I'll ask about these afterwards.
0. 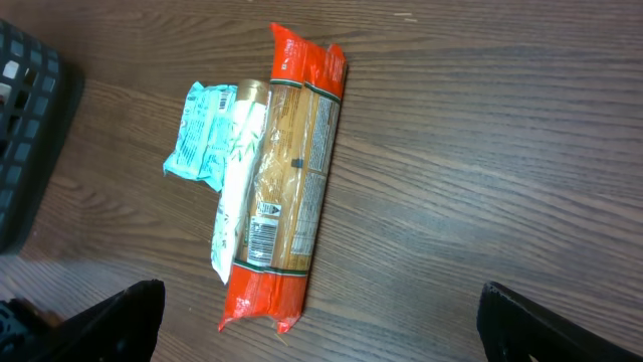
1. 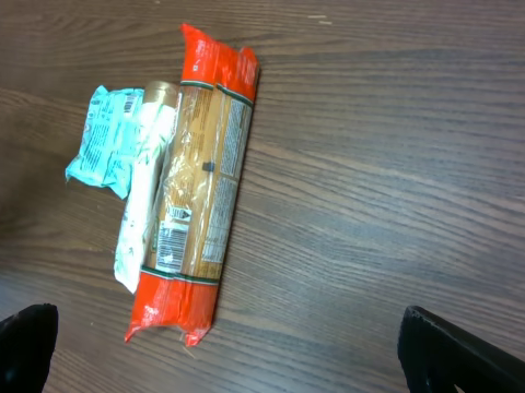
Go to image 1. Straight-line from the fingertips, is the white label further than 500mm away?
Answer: Nope.
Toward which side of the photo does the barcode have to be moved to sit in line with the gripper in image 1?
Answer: Right.
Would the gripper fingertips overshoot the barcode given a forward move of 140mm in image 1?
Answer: Nope.
